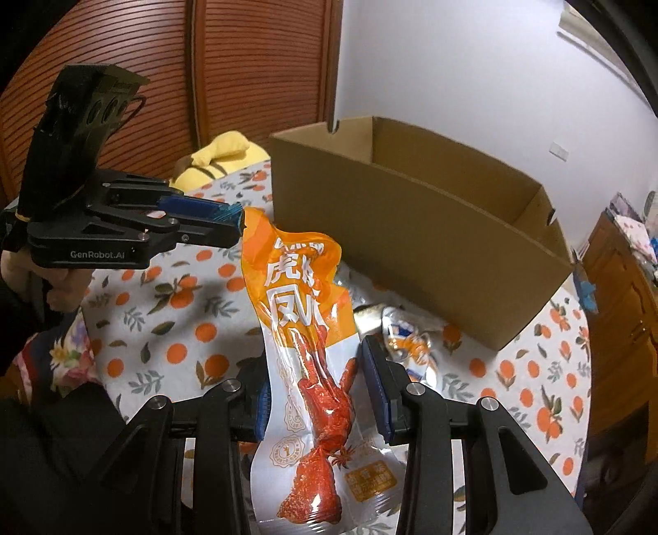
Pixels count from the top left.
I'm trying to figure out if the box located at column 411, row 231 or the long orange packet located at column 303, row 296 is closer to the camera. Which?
The long orange packet

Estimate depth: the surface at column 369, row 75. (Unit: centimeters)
Approx. 164.1 centimeters

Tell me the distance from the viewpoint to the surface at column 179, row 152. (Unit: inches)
Approx. 28.1 inches

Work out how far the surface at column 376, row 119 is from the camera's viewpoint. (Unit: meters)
Approx. 0.371 meters

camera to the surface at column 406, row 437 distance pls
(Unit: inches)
Approx. 2.5 inches

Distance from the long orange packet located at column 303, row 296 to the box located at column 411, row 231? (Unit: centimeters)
Approx. 12.7 centimeters

